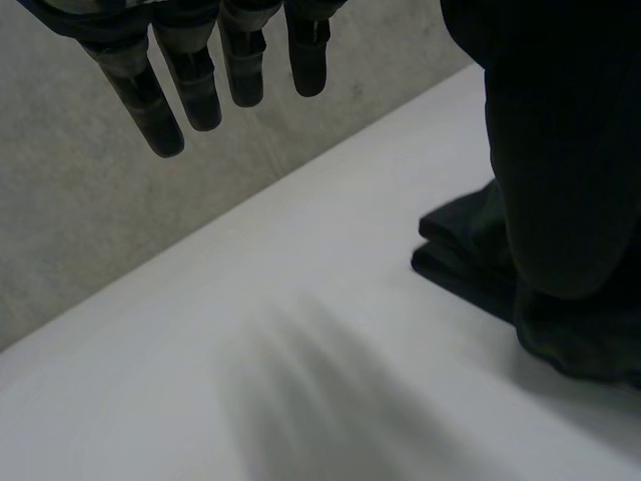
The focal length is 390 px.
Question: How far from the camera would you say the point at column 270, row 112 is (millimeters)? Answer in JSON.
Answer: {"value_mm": 700}

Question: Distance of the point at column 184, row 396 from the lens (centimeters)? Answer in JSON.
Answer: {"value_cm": 37.8}

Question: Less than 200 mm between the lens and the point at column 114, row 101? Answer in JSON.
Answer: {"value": false}

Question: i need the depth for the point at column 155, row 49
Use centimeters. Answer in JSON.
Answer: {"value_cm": 59.6}

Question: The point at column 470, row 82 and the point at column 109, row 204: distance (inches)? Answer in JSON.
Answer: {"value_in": 26.8}

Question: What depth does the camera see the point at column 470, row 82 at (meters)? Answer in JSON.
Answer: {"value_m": 0.749}

